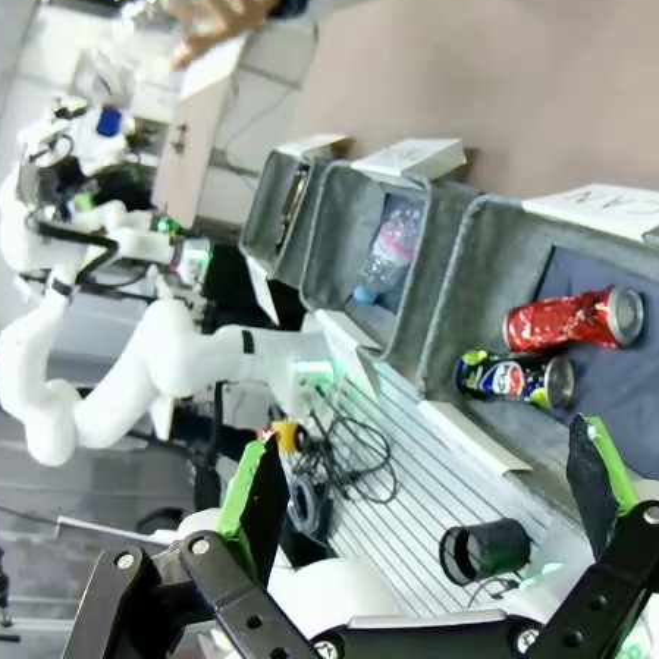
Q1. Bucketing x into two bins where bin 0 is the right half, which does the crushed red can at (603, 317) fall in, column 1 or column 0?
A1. column 0

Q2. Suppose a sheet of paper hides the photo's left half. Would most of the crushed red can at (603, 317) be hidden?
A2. no

